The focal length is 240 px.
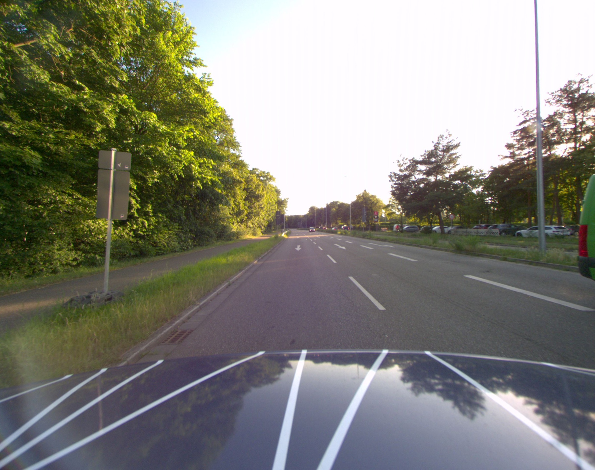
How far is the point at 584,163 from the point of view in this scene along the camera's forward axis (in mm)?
29817

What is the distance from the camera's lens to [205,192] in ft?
51.3

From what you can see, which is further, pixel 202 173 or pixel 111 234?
pixel 202 173

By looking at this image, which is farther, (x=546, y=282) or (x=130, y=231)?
(x=130, y=231)

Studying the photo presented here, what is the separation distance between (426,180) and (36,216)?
39.0 meters

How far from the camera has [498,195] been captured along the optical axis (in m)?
45.1

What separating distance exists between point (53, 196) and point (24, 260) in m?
2.05

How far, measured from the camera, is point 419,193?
3426 centimetres

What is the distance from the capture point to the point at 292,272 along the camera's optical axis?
358 inches

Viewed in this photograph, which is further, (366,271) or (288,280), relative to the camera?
(366,271)

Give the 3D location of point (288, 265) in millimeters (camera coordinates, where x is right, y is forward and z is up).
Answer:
(-392, 10757, -1369)

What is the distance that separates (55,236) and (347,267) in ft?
33.4

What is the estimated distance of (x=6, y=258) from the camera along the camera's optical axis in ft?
23.7

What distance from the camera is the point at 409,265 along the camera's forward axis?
949 cm

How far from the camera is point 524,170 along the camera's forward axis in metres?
36.6

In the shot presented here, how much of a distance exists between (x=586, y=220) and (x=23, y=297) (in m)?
11.7

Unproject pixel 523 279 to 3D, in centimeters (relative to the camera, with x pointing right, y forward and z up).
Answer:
(649, 670, -126)

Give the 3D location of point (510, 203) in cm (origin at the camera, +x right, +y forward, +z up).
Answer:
(3889, 4220, 573)

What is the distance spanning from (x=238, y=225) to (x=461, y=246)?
27.8 meters

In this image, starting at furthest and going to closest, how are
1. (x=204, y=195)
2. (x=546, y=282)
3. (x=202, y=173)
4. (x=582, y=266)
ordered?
1. (x=204, y=195)
2. (x=202, y=173)
3. (x=546, y=282)
4. (x=582, y=266)

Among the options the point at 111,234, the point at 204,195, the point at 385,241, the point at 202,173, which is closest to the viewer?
the point at 111,234

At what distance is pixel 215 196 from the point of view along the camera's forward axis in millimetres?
16183

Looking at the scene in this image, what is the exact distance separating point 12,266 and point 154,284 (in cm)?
450
